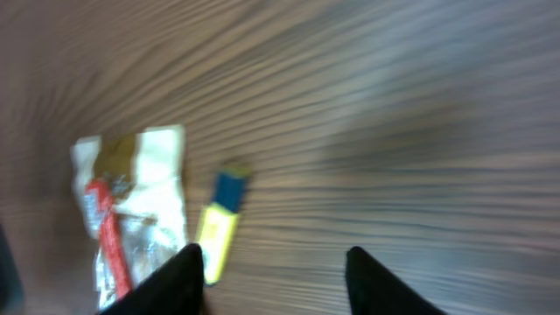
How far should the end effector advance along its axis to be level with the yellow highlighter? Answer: Roughly 109 millimeters.
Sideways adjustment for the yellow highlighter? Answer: It comes to 44 millimeters left.
